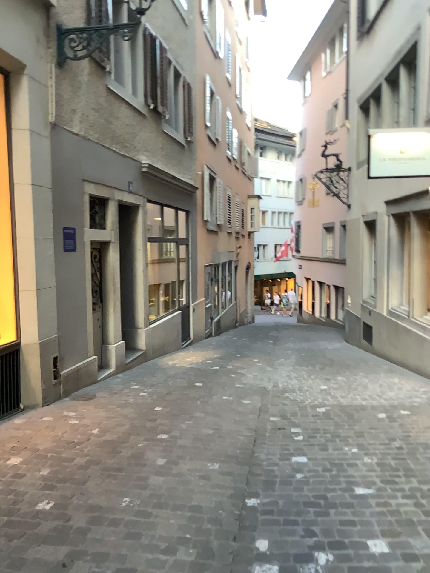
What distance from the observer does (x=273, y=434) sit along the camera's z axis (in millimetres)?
4105

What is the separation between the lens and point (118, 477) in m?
3.14

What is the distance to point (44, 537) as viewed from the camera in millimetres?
2414

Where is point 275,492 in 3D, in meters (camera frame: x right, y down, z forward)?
(0.39, 1.34, 2.99)

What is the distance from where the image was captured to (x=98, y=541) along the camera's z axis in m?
2.38

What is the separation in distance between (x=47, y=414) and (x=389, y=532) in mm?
3206

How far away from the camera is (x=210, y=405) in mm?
4984

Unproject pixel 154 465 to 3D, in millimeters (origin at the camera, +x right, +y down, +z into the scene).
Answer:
(-419, 1306, 3342)

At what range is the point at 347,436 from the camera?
400 cm

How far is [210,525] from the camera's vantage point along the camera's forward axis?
8.44 ft

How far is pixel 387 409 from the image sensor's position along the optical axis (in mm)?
4762

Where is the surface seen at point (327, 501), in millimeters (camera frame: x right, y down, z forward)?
(680, 1334, 2859)

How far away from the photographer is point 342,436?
13.1 ft

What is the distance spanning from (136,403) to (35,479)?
1.90m
